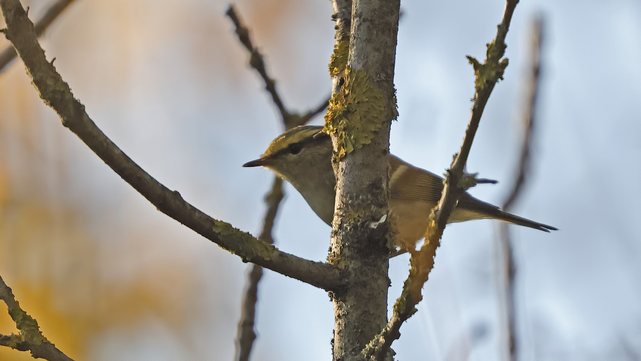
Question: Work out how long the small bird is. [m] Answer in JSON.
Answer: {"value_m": 0.097}

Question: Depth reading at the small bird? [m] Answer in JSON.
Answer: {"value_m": 0.267}

